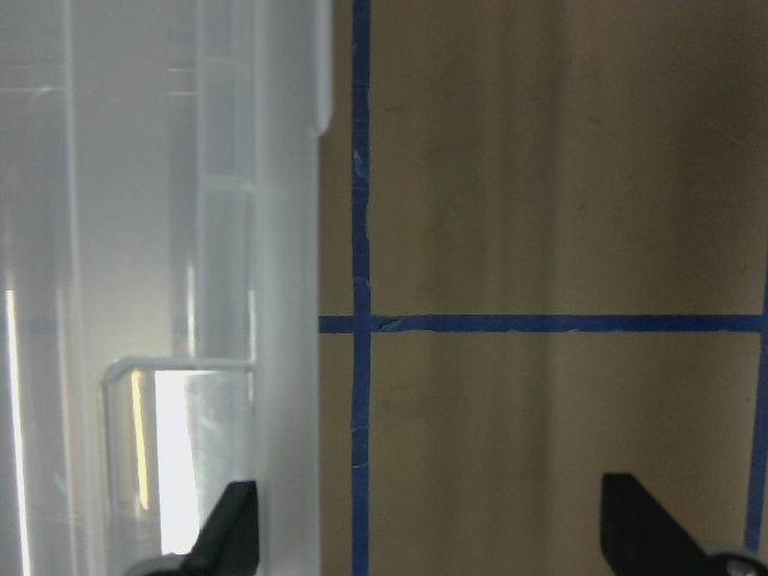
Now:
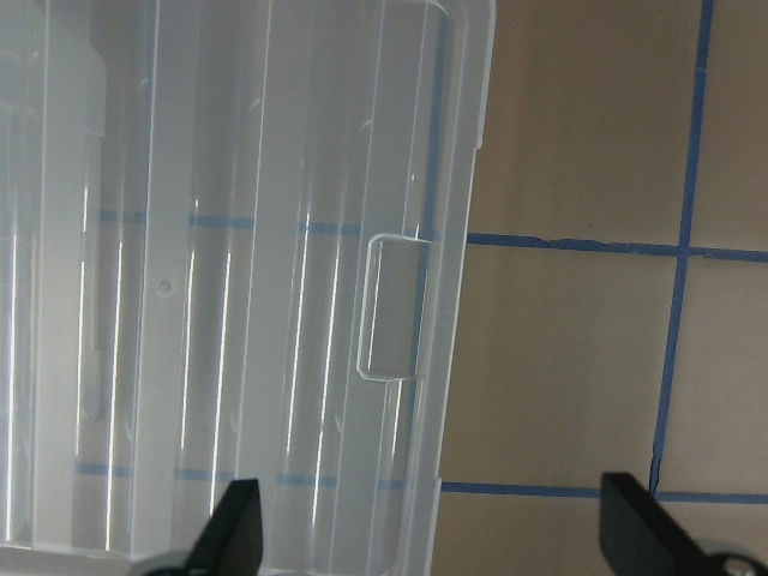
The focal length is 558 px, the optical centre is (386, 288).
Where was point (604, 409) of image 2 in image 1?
out of view
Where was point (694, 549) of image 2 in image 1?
on the gripper
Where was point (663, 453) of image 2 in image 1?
out of view
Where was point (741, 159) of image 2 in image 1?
out of view
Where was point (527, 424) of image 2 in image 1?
out of view
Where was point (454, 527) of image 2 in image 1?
out of view
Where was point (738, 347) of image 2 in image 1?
out of view
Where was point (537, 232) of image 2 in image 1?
out of view
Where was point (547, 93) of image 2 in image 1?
out of view
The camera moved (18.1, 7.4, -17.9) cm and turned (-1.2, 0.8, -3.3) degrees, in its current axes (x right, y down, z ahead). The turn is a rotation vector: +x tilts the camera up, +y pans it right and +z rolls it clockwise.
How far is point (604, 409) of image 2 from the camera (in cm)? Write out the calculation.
In image 1: out of view, so can't triangulate
Depth by eye ≈ 53.1 cm
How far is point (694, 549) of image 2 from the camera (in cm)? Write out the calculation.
In image 1: it moves with the camera, so can't triangulate
Depth by eye ≈ 11.1 cm
